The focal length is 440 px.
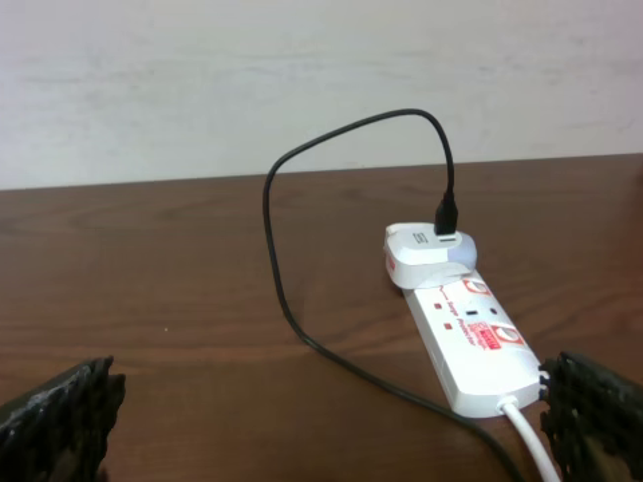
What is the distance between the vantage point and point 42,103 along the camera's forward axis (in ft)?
1.773

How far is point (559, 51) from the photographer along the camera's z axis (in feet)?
1.862

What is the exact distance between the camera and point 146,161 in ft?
1.941

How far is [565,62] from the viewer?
0.575 meters

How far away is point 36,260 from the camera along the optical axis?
45.1cm

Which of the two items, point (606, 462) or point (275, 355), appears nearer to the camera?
point (606, 462)

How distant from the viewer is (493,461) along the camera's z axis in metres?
0.243

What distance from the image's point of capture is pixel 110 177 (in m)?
0.598

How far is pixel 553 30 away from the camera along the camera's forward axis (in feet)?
1.815

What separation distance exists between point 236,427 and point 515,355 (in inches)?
7.20

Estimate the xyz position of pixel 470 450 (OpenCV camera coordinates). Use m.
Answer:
(0.086, 0.120, 0.249)

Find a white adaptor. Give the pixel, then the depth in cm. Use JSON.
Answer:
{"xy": [425, 252], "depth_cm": 33.8}

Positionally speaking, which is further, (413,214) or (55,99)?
(55,99)

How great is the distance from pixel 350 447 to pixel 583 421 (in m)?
0.201

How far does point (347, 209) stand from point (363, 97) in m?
0.168

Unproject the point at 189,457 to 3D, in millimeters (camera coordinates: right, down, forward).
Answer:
(-78, 127, 255)

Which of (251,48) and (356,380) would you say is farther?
(251,48)

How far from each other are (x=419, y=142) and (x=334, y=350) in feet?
1.276
